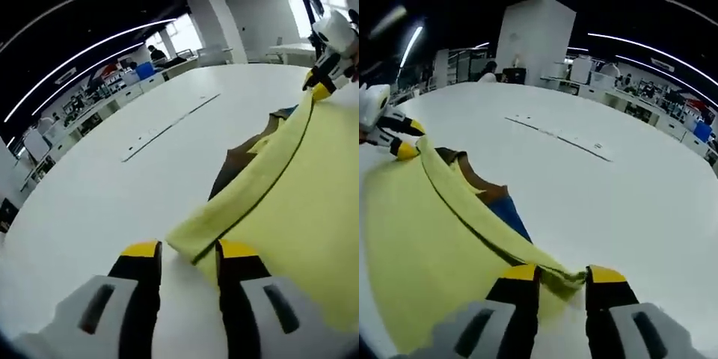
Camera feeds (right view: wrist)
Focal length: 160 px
the spot at column 521, row 81 or the brown collar at column 481, row 187 nearer to camera
=> brown collar at column 481, row 187
Calculate the distance from the spot at column 539, row 168 to the brown collar at column 481, row 187. [inches]
=> 3.6
Distance from the spot at column 510, row 262 to the spot at column 683, row 232, in inches?
=> 9.7
Estimate the distance that separates the spot at column 534, row 76 and the spot at column 457, row 257. [inches]
=> 109.6
Tell me the distance from the viewpoint to the spot at column 683, row 232. [inches]
=> 6.1
Is the spot at column 510, row 262 farther from the camera than the spot at column 683, row 181, or is it the other way around?
=> spot at column 683, row 181
Camera distance of the spot at column 534, row 76, in inches?
=> 88.5
